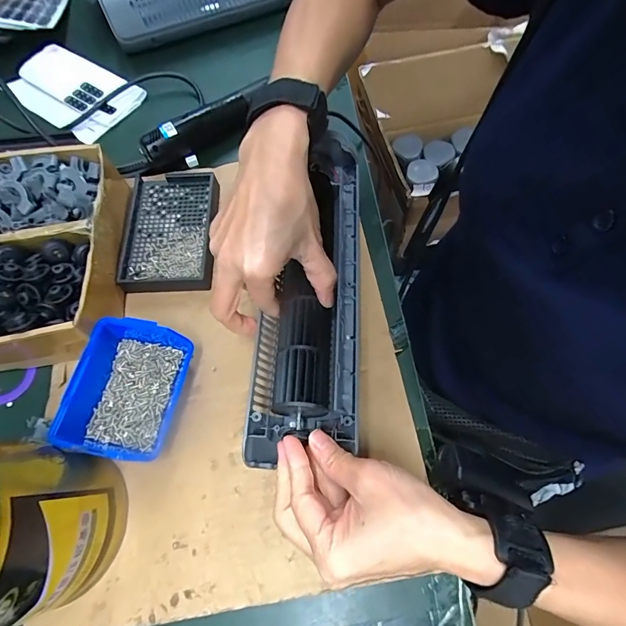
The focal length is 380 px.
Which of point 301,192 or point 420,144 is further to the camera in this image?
point 420,144

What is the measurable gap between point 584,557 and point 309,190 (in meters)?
0.286

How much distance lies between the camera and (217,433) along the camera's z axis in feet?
1.108

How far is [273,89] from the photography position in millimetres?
264

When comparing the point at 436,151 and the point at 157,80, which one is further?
the point at 436,151

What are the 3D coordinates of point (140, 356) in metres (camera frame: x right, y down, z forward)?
(-0.158, 0.040, 0.351)

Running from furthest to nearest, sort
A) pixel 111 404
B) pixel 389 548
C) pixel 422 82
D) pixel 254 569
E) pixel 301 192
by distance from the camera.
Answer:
pixel 422 82
pixel 111 404
pixel 254 569
pixel 301 192
pixel 389 548

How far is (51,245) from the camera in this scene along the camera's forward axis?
34.8 cm

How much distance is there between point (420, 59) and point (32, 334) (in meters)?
0.902

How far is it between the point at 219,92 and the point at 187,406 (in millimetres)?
458

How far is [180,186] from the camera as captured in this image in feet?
1.411

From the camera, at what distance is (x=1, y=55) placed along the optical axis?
57.7 centimetres

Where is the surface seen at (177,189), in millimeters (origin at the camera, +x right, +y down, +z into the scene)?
(-152, -138, 428)

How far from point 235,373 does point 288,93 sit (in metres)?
0.237

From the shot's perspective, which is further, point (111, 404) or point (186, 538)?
point (111, 404)

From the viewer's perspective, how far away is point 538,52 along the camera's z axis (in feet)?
0.692

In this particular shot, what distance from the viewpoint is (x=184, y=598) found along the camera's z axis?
290 millimetres

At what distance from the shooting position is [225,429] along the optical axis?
0.339 m

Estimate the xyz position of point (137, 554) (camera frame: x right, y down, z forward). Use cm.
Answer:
(-13.9, 19.1, 30.3)

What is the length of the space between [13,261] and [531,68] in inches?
16.61

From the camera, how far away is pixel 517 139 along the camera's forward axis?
0.226 m

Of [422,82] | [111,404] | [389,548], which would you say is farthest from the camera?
[422,82]

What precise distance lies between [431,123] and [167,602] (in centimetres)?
104.5
